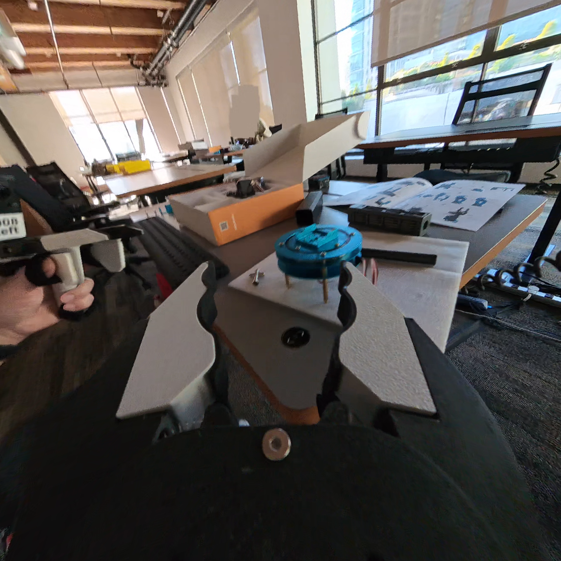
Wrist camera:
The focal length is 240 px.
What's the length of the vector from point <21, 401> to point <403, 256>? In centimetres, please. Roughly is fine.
176 centimetres.

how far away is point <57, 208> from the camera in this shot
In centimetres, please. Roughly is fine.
172 centimetres.

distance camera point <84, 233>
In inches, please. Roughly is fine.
10 inches.

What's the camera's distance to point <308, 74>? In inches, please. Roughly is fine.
153 inches.

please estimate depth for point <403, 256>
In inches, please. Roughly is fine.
15 inches.

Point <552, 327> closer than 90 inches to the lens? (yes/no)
Yes.

